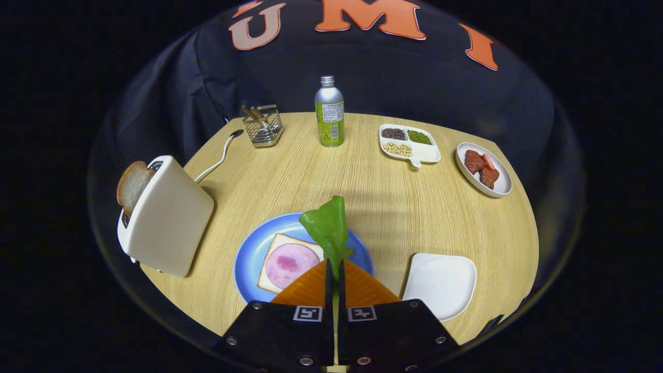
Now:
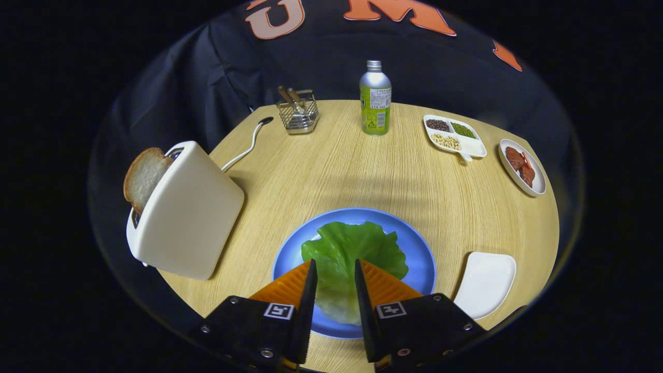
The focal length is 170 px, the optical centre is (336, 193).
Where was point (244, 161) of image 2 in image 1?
[216, 172]
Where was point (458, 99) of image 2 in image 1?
[421, 106]
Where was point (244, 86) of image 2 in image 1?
[220, 97]
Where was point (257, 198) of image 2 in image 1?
[225, 205]
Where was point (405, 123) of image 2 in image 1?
[362, 132]
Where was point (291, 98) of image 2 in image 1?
[254, 115]
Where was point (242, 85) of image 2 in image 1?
[218, 95]
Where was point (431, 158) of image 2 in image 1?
[381, 166]
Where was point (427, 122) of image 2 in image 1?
[382, 131]
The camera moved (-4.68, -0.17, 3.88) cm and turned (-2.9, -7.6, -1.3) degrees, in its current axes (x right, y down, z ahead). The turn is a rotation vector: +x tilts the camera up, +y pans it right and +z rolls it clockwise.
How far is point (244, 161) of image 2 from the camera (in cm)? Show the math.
Match in image 1: (216, 172)
Lens distortion: too large to triangulate
Estimated depth ≈ 39.4 cm
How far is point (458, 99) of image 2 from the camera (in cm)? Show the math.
Match in image 1: (421, 106)
Lens distortion: too large to triangulate
Estimated depth ≈ 38.4 cm
